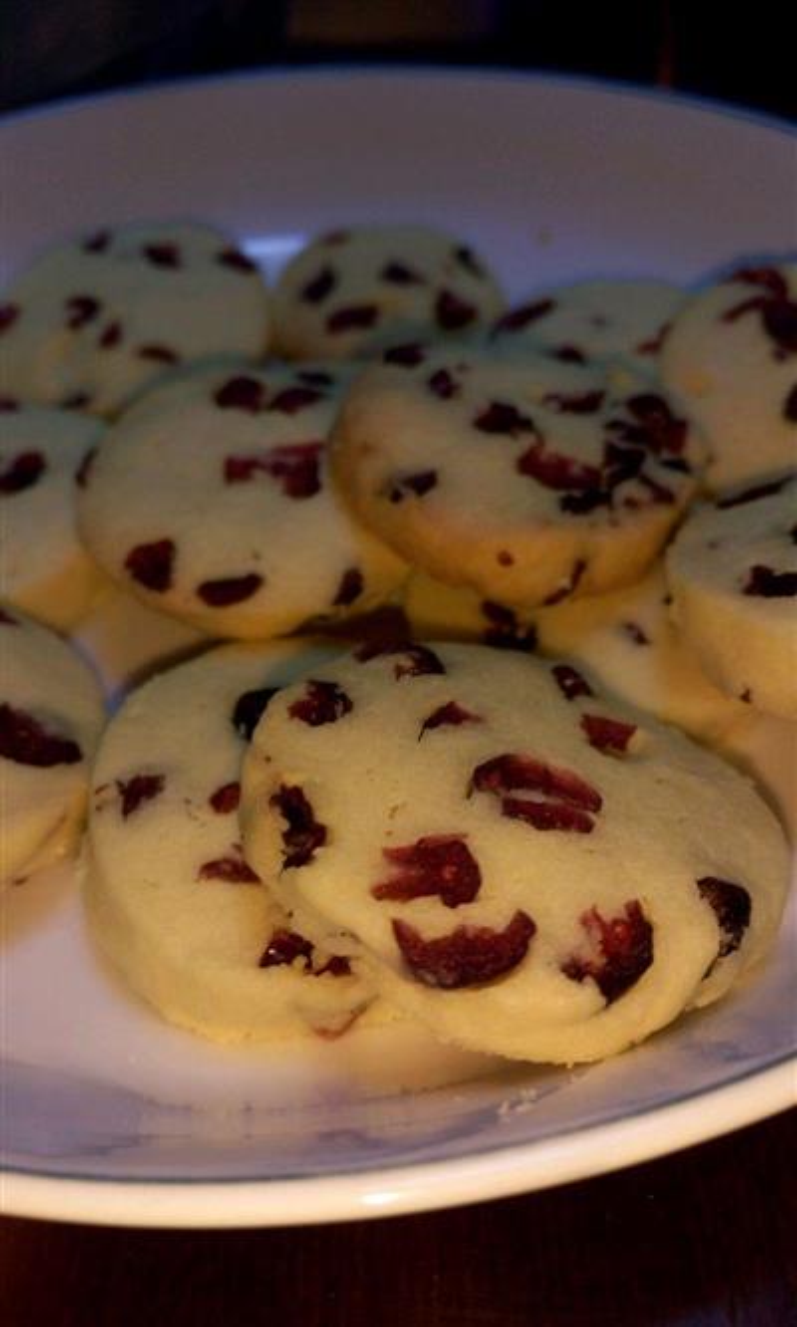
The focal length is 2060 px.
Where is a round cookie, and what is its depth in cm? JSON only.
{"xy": [513, 847], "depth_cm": 19.7}
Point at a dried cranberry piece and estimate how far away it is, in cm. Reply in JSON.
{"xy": [465, 953], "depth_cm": 19.0}
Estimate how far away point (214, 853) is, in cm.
21.5
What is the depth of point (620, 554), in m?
0.235
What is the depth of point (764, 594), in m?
0.218
